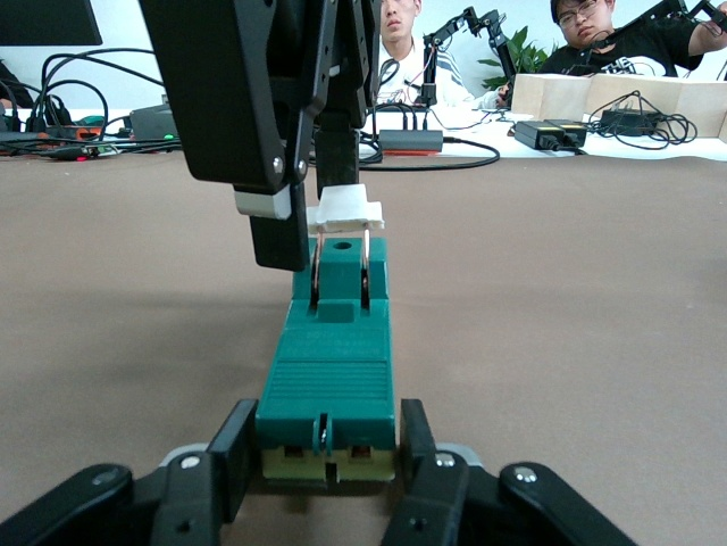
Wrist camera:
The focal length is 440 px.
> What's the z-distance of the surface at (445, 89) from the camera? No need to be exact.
1.44 metres
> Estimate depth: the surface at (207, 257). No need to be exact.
0.31 metres
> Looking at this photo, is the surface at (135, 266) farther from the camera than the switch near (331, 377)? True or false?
True
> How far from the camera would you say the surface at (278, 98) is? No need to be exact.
0.15 metres
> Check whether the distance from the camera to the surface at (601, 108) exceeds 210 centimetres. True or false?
False
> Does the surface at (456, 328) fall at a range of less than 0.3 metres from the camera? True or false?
True
